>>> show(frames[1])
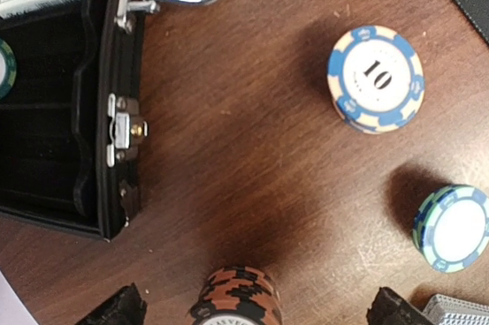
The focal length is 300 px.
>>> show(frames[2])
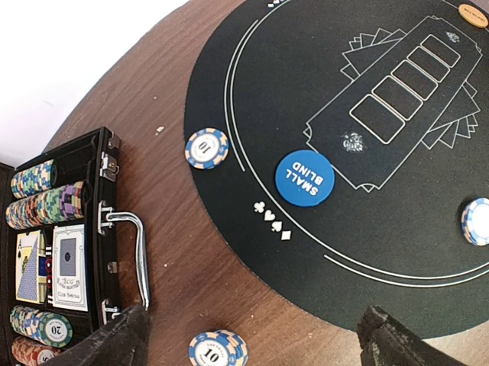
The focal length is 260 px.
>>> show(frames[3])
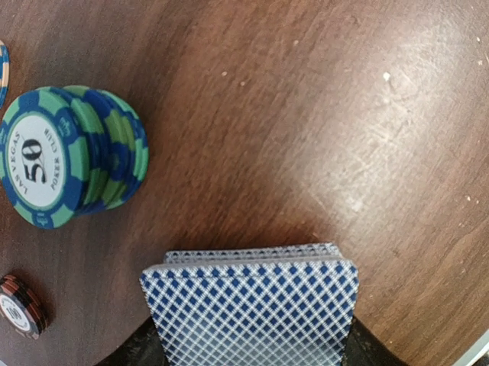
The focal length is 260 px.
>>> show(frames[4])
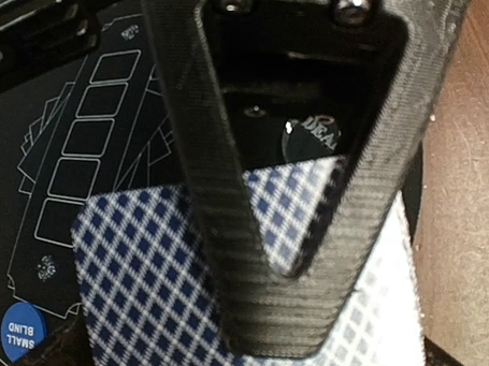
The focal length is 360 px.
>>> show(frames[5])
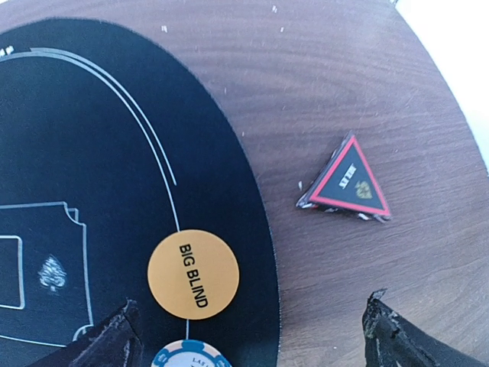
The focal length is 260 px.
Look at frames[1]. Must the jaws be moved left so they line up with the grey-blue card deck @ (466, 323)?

no

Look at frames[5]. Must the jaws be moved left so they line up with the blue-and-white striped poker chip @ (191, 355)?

yes

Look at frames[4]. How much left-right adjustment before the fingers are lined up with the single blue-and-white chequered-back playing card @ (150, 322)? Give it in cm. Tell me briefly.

Something like 1.7 cm to the left.

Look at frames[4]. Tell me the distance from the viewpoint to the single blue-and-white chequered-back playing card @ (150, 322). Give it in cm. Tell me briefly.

Roughly 6.2 cm.

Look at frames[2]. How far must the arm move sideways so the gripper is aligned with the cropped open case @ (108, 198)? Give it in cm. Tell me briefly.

Roughly 14.9 cm to the left for the cropped open case @ (108, 198).

